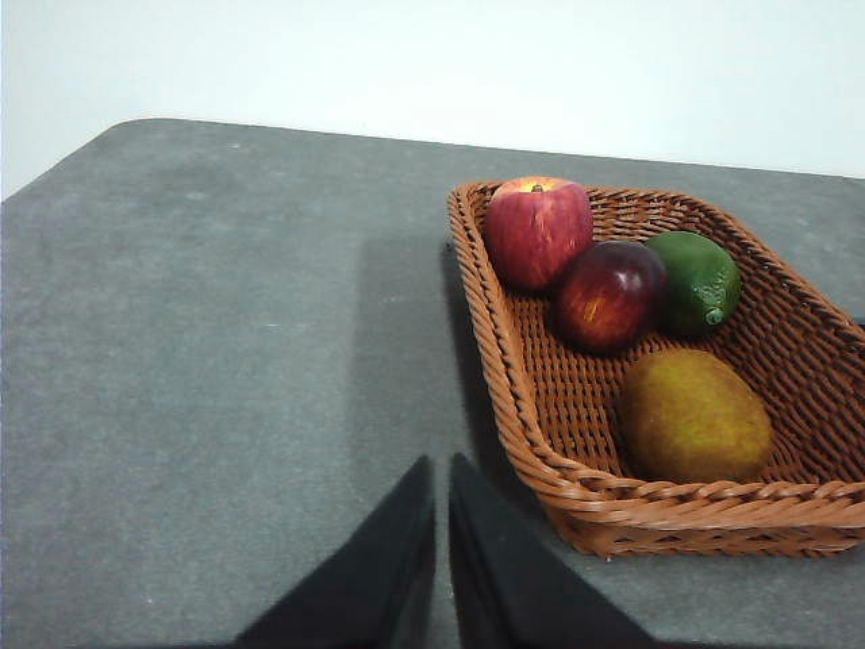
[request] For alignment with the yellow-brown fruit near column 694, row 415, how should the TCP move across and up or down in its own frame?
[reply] 104 mm right and 55 mm down
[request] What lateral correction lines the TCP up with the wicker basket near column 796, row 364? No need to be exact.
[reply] 184 mm right
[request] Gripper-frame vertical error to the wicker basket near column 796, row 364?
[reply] 61 mm down
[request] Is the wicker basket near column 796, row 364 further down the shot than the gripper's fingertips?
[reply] no
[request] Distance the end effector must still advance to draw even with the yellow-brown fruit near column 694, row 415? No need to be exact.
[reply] 124 mm
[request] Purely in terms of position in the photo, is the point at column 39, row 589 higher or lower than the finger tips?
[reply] lower
